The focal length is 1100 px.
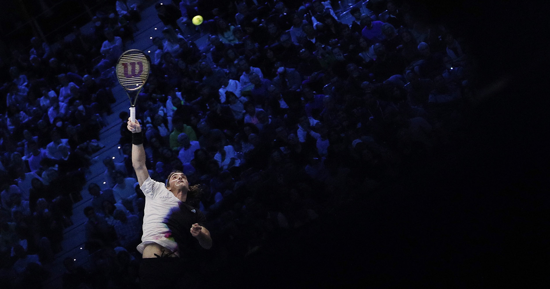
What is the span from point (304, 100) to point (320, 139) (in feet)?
2.72

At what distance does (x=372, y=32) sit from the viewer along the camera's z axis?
15719 millimetres

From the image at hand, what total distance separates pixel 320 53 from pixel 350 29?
602 millimetres

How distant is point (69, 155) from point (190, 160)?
100 inches

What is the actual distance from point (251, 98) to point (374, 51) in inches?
76.7

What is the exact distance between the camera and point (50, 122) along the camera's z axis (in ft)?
58.8

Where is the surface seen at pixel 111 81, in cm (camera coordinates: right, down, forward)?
(-271, -106, 1833)

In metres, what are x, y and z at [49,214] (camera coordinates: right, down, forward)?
(-3.18, 0.99, 15.56)

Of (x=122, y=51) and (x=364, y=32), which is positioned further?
(x=122, y=51)

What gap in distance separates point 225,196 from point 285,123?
169 cm

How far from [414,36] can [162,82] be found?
4020 mm

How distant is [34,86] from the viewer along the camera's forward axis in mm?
19234

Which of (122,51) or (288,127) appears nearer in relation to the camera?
(288,127)

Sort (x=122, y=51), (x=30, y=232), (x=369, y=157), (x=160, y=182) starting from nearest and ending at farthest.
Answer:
(x=160, y=182) → (x=369, y=157) → (x=30, y=232) → (x=122, y=51)

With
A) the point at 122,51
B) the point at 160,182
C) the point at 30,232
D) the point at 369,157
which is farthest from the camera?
the point at 122,51

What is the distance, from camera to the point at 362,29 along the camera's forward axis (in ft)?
52.1

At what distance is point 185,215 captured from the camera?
965 cm

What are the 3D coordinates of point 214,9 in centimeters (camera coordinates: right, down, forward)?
(-98, -217, 1777)

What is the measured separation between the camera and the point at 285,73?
15.7 meters

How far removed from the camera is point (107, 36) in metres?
18.9

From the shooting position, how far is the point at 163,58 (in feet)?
56.2

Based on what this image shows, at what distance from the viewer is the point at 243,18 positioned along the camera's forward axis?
17141 mm

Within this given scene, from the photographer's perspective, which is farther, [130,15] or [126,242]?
[130,15]
